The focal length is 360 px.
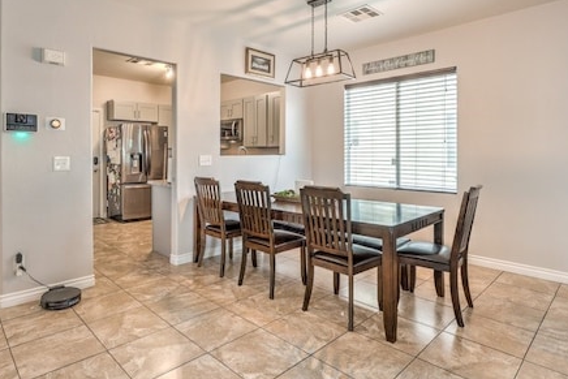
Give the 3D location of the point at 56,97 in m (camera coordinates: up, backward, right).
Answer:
(0.78, -2.82, -1.93)

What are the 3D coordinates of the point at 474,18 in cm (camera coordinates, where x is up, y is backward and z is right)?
(178, -379, 195)

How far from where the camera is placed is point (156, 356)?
7.01 ft

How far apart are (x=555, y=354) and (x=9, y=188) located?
390 cm

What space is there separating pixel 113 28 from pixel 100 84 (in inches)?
129

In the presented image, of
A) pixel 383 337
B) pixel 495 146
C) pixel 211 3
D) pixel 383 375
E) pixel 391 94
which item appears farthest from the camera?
pixel 391 94

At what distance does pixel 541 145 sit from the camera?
363cm

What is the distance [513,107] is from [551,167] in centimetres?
66

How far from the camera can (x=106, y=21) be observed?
3.07 meters

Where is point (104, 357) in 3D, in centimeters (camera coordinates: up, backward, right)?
(-99, -209, -107)

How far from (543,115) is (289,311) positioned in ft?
9.91

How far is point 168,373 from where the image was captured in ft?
6.50

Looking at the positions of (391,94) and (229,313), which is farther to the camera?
(391,94)

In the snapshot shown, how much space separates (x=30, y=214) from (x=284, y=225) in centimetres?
239

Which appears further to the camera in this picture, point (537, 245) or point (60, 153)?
point (537, 245)

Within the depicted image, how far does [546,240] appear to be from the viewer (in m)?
3.70

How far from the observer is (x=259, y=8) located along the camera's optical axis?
3.35 m

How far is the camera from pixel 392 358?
7.34 ft

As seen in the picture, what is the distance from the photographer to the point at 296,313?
2790mm

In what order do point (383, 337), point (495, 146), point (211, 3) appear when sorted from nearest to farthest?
1. point (383, 337)
2. point (211, 3)
3. point (495, 146)

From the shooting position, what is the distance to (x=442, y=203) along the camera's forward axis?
4276 millimetres

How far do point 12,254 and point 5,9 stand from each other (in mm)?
1920

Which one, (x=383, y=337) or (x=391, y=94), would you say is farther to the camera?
(x=391, y=94)
